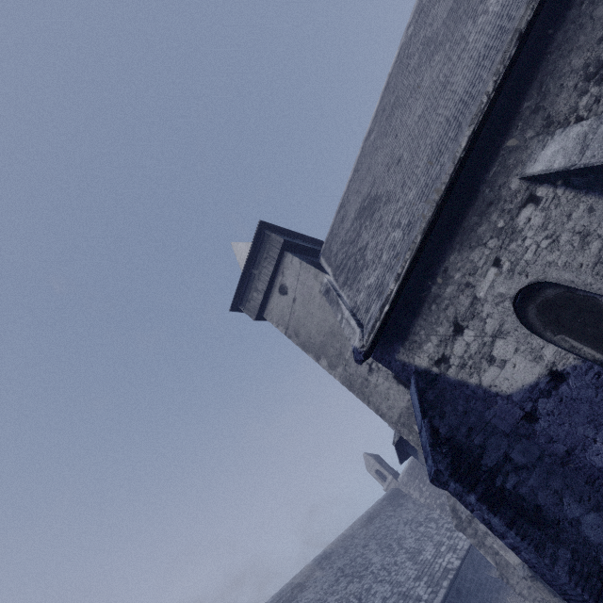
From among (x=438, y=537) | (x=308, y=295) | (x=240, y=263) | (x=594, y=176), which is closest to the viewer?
(x=594, y=176)

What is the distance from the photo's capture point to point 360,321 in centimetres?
740

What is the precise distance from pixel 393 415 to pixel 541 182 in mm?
6751

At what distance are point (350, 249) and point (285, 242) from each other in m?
3.70

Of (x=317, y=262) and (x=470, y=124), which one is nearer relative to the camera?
(x=470, y=124)

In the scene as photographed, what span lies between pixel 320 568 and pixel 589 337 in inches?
906

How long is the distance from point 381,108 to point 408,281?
825 cm

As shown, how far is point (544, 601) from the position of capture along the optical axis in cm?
1102

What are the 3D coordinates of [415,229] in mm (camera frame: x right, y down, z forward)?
(2185, -1376, 5754)

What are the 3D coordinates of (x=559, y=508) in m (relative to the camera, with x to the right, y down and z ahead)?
(3.53, 2.83, 4.13)

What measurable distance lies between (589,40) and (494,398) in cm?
567

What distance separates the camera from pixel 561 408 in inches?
179

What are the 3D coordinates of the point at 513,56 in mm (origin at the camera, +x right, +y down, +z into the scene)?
(3389, -3914, 4809)

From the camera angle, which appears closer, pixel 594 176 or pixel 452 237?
pixel 594 176

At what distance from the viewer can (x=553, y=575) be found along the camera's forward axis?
378cm

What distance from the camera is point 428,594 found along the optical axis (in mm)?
15188

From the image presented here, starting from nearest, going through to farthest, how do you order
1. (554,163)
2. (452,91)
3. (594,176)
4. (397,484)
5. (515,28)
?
1. (594,176)
2. (554,163)
3. (515,28)
4. (452,91)
5. (397,484)

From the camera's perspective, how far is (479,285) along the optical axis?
5.37 metres

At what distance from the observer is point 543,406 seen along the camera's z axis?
4.69m

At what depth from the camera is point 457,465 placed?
4.66 metres

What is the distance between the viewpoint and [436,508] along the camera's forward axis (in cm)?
2306

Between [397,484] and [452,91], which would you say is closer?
[452,91]

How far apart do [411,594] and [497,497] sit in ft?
55.1
